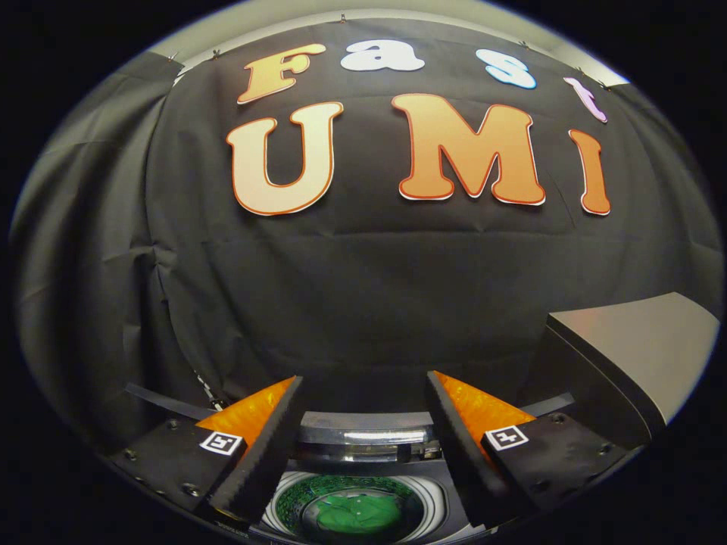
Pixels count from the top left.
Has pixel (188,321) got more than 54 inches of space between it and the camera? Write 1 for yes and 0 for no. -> 0
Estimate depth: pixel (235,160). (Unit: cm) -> 52.1 centimetres, roughly.
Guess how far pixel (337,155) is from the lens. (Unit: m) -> Somewhere near 0.491 metres.
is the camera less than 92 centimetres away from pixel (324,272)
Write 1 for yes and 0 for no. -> 1
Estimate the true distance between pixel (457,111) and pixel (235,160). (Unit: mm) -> approx 560 millimetres
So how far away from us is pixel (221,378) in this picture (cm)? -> Roughly 65.7 centimetres from the viewpoint.
